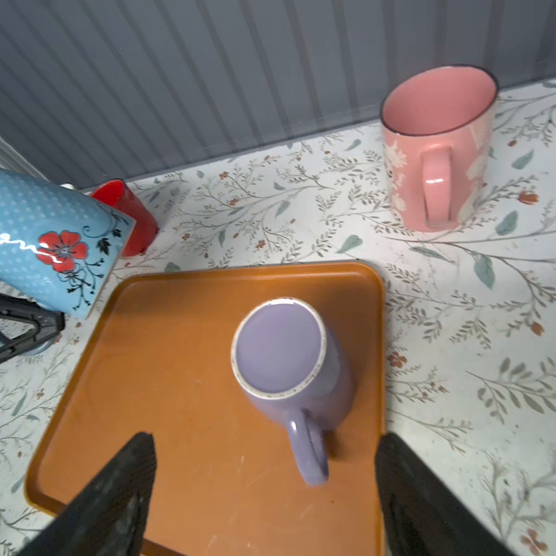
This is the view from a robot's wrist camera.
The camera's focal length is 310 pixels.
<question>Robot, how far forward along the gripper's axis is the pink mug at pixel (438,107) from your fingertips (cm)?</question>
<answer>26.4 cm</answer>
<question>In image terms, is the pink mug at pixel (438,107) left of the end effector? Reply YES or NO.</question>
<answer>NO</answer>
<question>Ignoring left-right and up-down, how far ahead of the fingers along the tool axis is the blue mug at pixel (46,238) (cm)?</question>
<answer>12.3 cm</answer>
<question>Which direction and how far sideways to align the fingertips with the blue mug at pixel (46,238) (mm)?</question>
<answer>left by 135 mm</answer>
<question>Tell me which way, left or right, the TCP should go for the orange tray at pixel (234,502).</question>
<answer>left</answer>
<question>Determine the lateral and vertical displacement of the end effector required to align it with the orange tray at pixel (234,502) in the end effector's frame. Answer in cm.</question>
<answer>left by 2.4 cm, down by 19.3 cm</answer>
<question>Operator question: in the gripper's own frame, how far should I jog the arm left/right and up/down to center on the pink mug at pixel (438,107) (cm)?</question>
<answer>right by 16.7 cm, up by 8.4 cm</answer>
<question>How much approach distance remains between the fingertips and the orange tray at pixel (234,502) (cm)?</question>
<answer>9.0 cm</answer>
